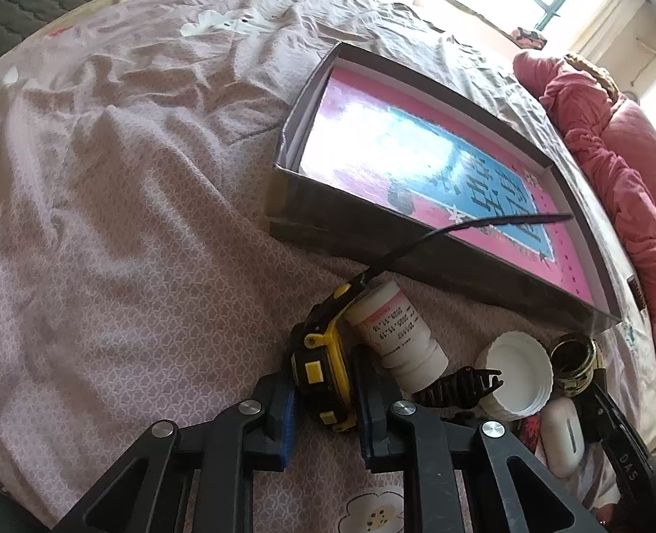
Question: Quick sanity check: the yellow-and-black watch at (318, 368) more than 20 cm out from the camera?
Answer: nope

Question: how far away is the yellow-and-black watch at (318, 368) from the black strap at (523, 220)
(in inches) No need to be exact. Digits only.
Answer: 4

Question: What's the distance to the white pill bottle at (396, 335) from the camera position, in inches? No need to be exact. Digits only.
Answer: 4

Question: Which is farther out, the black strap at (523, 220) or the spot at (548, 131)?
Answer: spot at (548, 131)

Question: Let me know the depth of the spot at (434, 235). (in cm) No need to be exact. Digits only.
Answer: 11

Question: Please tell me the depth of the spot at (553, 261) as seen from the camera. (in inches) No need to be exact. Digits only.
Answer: 8

